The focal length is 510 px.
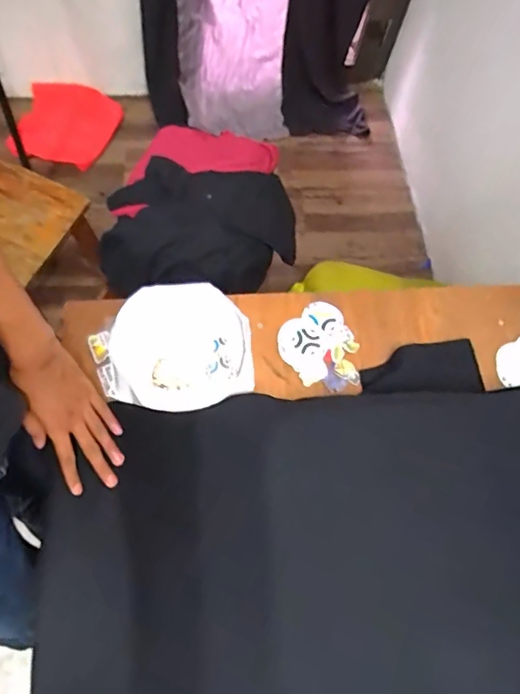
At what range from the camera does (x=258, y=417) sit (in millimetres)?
590

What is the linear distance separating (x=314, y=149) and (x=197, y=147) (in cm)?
92.0

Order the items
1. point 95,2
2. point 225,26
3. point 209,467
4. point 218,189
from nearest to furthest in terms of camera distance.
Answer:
point 209,467, point 218,189, point 95,2, point 225,26

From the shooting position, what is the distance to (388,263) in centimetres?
178.0

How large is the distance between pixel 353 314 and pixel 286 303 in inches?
3.79

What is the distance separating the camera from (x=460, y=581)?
0.517 meters

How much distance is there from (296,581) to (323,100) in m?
1.906

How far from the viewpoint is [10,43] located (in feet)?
5.491

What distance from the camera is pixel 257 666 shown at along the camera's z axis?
0.504 metres

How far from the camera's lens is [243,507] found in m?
0.554

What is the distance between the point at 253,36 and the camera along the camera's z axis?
1749 millimetres

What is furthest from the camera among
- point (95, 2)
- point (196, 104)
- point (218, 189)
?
point (196, 104)

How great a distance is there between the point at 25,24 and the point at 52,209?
1.006 m

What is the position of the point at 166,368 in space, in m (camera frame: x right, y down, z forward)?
(-0.126, 0.027, 0.664)

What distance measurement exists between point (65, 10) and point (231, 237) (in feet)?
3.863

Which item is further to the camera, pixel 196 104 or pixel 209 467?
pixel 196 104

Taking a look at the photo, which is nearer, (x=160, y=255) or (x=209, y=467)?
(x=209, y=467)

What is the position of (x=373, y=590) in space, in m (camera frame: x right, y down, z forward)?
(0.109, 0.239, 0.517)

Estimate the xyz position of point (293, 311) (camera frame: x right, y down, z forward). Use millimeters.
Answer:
(45, -53, 737)

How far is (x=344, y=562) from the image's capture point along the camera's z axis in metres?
0.524

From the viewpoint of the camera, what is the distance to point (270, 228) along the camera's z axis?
108.0 centimetres

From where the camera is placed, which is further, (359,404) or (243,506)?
(359,404)

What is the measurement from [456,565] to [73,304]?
0.565 meters
